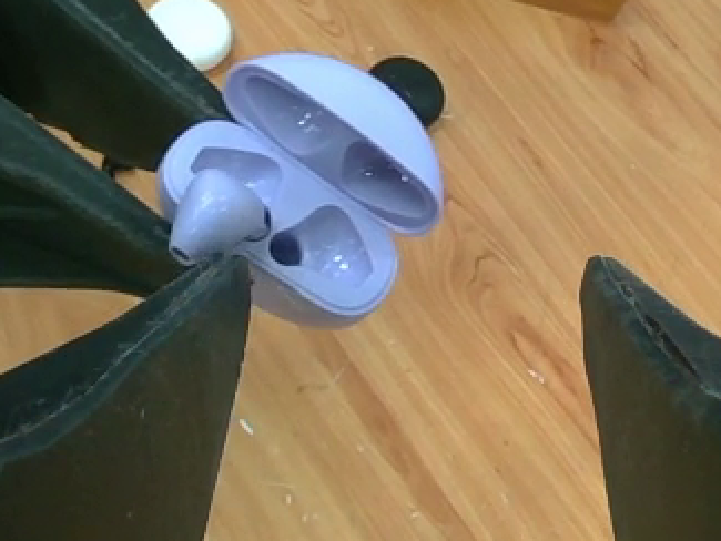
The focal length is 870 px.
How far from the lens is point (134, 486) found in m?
0.103

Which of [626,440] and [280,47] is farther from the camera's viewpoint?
[280,47]

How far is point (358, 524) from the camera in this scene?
411mm

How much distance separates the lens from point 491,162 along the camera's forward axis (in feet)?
1.676

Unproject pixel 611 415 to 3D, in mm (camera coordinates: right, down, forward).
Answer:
(36, 21, 124)

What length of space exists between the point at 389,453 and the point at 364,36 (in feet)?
0.835

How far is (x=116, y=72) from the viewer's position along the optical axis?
17.5 centimetres

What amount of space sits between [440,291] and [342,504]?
121mm

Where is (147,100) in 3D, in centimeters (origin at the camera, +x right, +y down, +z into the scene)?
(-4.3, -3.5, 17.9)

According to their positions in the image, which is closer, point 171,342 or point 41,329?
point 171,342

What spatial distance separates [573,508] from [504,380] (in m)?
0.071

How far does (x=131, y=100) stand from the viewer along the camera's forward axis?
18.2cm

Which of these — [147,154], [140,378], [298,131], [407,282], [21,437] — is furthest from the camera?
[407,282]

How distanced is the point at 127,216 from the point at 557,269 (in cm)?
36.1

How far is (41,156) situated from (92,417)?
0.083 meters

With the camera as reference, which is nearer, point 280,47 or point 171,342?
point 171,342

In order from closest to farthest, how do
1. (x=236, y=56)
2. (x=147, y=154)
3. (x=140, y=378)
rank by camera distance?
1. (x=140, y=378)
2. (x=147, y=154)
3. (x=236, y=56)

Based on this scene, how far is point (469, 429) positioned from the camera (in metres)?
0.440

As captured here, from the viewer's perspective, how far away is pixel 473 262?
0.480 metres

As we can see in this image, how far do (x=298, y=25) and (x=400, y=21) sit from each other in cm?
6.7

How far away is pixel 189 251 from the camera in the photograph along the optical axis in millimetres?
160

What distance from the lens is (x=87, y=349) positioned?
0.348 feet

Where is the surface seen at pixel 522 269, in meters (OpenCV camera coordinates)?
(0.092, -0.001, 0.485)
